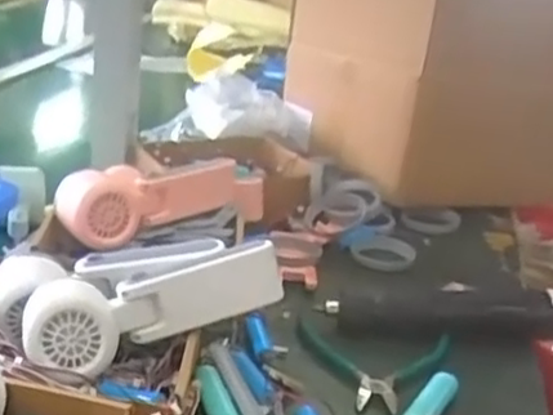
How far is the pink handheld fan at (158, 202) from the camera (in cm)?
71.1
